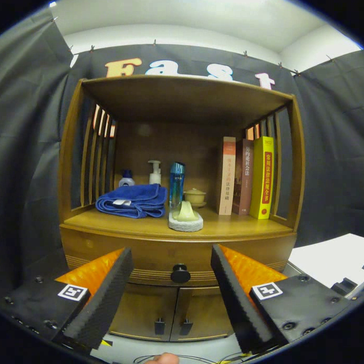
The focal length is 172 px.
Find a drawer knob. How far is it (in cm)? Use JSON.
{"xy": [180, 274], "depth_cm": 28.1}
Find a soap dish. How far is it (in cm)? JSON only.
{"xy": [185, 220], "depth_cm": 35.2}
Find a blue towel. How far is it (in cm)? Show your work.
Position in the image: (133, 200)
Opposite edges: (95, 201), (165, 201)
Apparent span = 165 - 95 = 70 px
Actual span ~ 19.7 cm
Depth = focal length * actual span / apparent span = 172 * 19.7 / 70 = 48.4 cm
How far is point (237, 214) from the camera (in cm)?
52.6
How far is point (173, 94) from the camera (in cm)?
42.2
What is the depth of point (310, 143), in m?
1.02
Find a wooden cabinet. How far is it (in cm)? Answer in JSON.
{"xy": [178, 249], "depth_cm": 31.4}
